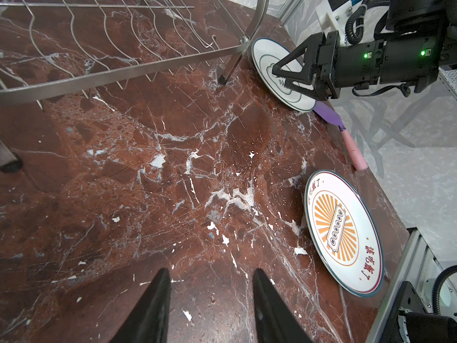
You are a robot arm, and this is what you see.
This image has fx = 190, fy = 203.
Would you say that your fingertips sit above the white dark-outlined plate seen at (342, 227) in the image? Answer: No.
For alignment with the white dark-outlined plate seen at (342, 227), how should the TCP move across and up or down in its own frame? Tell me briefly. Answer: Move the gripper 24.0 centimetres right and 16.0 centimetres down.
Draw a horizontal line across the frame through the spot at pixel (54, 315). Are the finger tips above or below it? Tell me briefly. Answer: In the frame, the finger tips are above the spot at pixel (54, 315).
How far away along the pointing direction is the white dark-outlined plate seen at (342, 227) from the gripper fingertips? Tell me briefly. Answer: 21.0 centimetres ahead.
